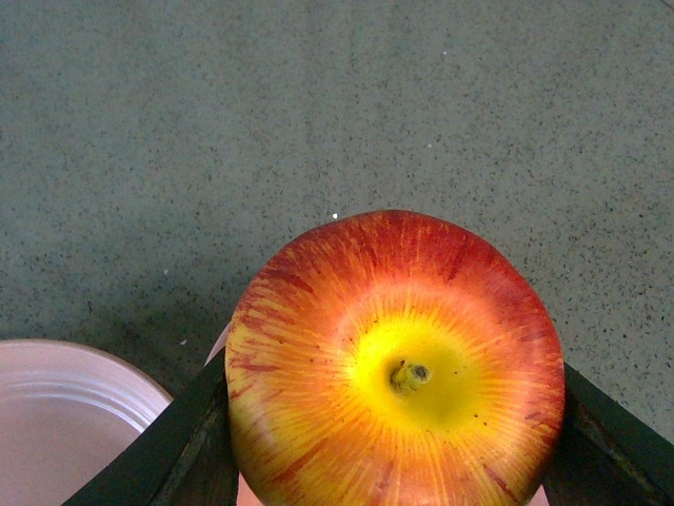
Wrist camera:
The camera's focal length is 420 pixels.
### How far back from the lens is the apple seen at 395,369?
roughly 0.077 m

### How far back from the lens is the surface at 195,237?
roughly 0.253 m

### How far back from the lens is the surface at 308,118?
roughly 0.306 m

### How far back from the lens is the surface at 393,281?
roughly 0.079 m

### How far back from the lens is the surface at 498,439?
roughly 0.070 m

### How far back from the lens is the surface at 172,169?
roughly 0.277 m

